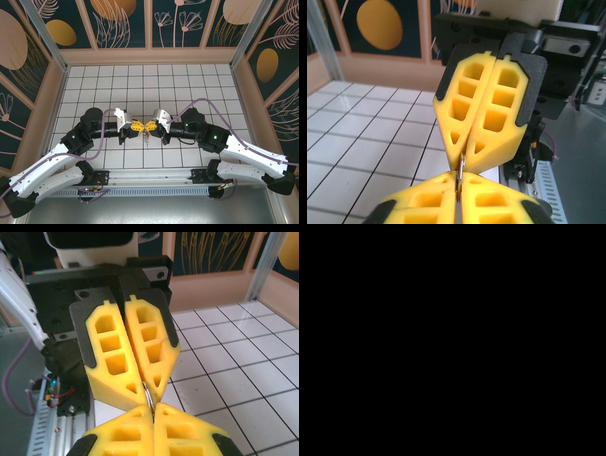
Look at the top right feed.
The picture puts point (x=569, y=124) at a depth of six hundred sixteen millimetres.
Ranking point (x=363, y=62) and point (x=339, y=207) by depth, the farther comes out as point (x=363, y=62).
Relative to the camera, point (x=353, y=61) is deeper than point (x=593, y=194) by three hundred eighty-three millimetres.
